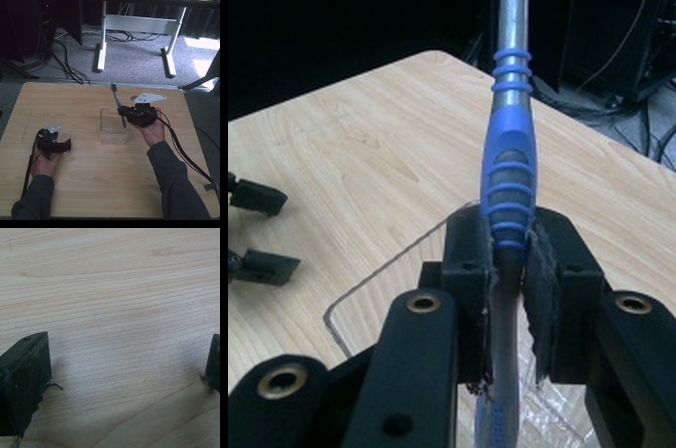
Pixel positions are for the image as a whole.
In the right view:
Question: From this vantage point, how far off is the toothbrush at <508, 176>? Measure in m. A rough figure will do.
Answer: 0.10

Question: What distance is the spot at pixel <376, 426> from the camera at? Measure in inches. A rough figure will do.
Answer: 2

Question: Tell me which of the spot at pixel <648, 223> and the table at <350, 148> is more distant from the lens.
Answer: table at <350, 148>

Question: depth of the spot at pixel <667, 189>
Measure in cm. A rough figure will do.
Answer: 37

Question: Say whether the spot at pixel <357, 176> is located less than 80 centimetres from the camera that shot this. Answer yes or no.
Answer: Yes

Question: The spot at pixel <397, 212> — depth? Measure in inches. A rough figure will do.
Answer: 14

